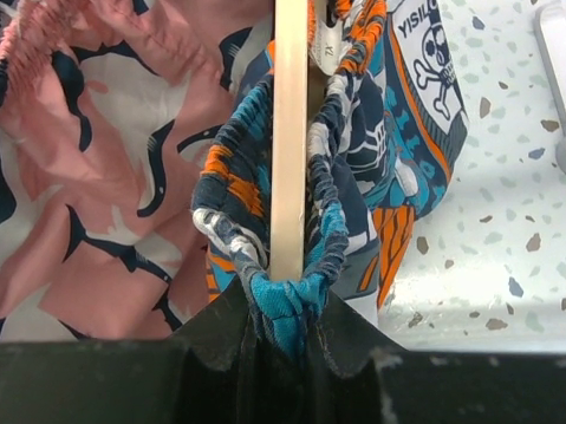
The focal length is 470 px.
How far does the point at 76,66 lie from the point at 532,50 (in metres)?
0.533

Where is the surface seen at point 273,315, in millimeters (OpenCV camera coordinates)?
(-2, 21, 95)

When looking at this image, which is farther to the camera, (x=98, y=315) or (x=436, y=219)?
(x=436, y=219)

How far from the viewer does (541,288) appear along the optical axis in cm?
47.8

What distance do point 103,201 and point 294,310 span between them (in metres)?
0.204

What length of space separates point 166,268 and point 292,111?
0.283m

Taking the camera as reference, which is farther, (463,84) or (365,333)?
(463,84)

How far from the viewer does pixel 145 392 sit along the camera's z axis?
32 millimetres

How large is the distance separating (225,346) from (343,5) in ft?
0.389

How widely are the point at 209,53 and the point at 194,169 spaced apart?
0.081m

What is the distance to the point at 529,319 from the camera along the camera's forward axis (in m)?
0.472

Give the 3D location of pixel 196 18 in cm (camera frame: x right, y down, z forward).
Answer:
(-5.3, -11.9, 28.4)

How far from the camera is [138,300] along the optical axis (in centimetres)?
34.2

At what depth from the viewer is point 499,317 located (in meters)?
0.478

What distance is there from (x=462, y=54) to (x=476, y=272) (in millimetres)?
269

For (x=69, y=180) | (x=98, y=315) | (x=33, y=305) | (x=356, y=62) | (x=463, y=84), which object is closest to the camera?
(x=356, y=62)

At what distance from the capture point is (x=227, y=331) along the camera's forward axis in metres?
0.085

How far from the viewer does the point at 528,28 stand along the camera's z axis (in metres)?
0.561

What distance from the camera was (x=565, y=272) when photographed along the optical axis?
47.8cm

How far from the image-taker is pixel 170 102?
0.287m

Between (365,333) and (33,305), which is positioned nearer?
(365,333)

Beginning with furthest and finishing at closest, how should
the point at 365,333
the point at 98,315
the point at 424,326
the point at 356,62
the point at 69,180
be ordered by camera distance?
the point at 424,326
the point at 98,315
the point at 69,180
the point at 356,62
the point at 365,333

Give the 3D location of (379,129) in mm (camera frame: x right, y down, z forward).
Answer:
(32, -28, 155)
